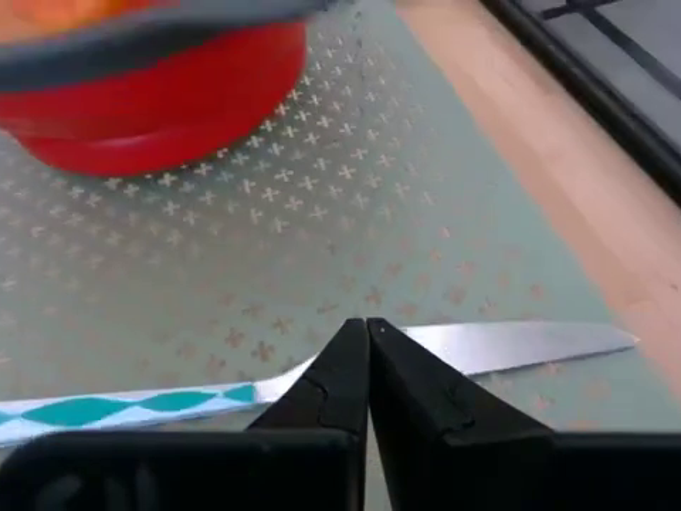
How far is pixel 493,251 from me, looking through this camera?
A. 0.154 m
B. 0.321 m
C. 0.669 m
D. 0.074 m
A
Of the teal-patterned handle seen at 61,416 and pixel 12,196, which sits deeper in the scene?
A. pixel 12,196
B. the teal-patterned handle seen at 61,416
A
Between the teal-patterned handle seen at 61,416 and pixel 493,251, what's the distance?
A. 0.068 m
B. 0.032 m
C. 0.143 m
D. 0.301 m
C
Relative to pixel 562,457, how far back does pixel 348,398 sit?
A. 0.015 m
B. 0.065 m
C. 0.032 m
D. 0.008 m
C
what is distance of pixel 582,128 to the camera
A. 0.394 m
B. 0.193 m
A
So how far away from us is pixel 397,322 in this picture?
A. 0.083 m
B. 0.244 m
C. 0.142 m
C
